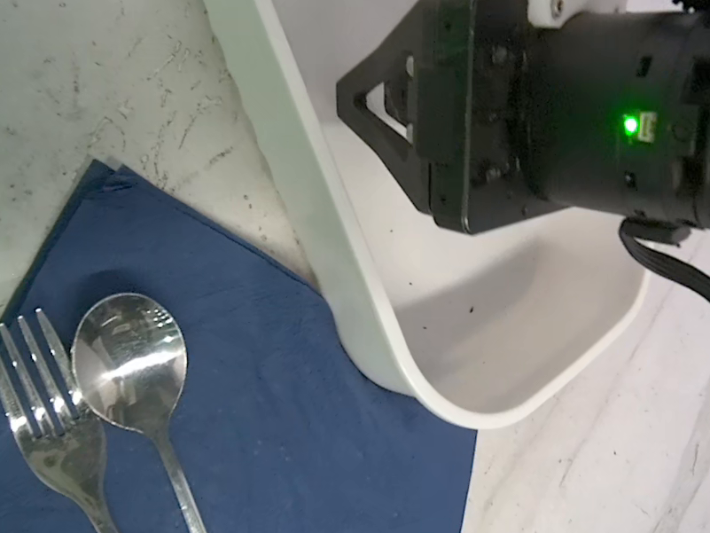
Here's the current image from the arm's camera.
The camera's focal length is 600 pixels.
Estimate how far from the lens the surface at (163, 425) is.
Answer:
about 0.226 meters
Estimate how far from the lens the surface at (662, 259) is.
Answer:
about 0.168 meters
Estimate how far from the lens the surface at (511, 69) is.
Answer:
about 0.172 meters
